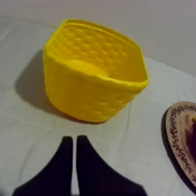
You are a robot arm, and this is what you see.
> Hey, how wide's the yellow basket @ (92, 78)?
~0.173 m.
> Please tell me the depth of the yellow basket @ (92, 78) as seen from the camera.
~0.300 m.
